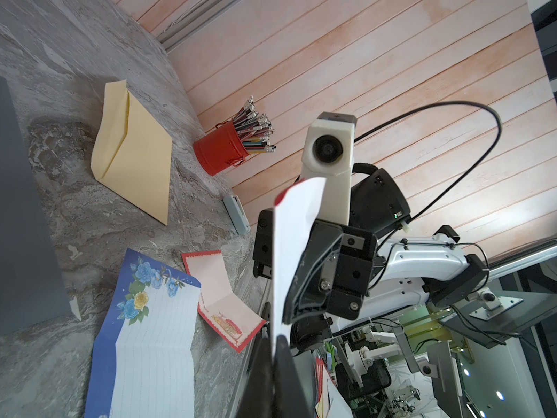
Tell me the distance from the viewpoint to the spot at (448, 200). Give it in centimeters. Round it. 73 centimeters
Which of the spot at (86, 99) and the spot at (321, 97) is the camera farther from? the spot at (321, 97)
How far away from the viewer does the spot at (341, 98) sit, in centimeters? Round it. 71 centimeters
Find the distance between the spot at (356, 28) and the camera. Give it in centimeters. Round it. 67 centimeters
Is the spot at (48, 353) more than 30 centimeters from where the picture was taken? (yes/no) no
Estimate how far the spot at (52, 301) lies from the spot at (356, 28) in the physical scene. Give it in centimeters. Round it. 83 centimeters
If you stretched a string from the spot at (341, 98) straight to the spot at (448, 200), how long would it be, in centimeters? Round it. 44 centimeters
